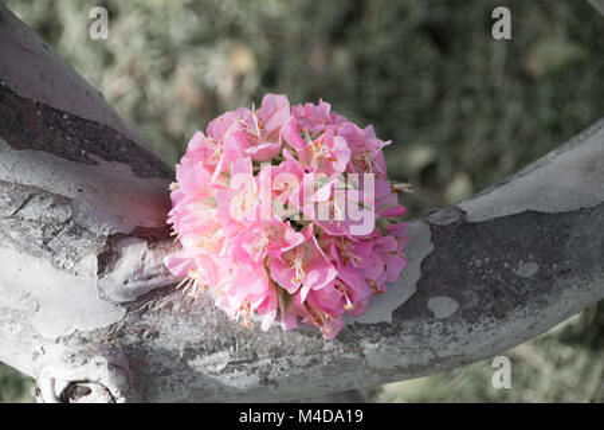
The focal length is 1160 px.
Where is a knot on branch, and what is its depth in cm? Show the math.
Location: (85, 378)
Edge pixels: (36, 386), (129, 372)
Size in pixels = √((129 - 36)² + (386 - 372)²) = 94 px
True size ≈ 4.5 cm
Distance from the camera = focal length × true size / size in pixels = 1160 × 4.5 / 94 = 55.5 cm
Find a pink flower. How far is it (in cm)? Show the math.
Location: (286, 215)
Edge pixels: (184, 156), (393, 280)
Size in pixels = √((393 - 184)² + (280 - 156)²) = 243 px
True size ≈ 11.4 cm
Distance from the camera = focal length × true size / size in pixels = 1160 × 11.4 / 243 = 54.4 cm
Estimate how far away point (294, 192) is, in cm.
52.7
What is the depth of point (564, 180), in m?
0.588
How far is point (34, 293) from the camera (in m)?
0.560
